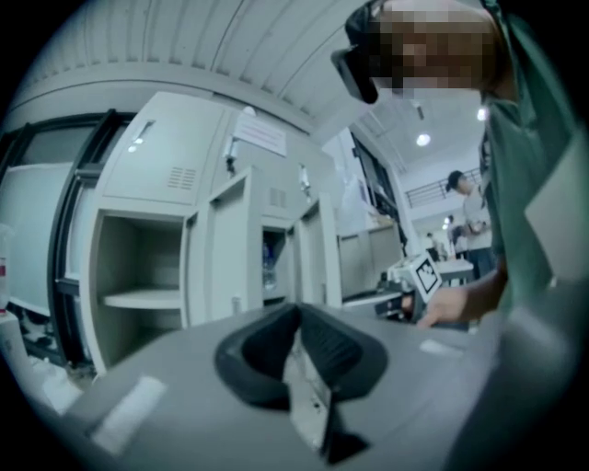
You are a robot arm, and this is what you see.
How far is the white paper sheet near (260, 137) from point (254, 204)? Answer in cm. Answer in a sentence. -> It comes to 45.2 centimeters.
How far is point (303, 150) from point (411, 239)? Answer in cm. Answer in a sentence. -> It comes to 502.1 centimeters.
How far is point (277, 246) from point (286, 173)? Answer in cm. Answer in a sentence. -> It comes to 27.2 centimeters.
How far is point (232, 183) from point (395, 166)? Answer in cm. Answer in a sentence. -> It comes to 649.2 centimeters.
closer to camera: point (411, 239) or the white paper sheet near (260, 137)? Tell me briefly. -> The white paper sheet near (260, 137).
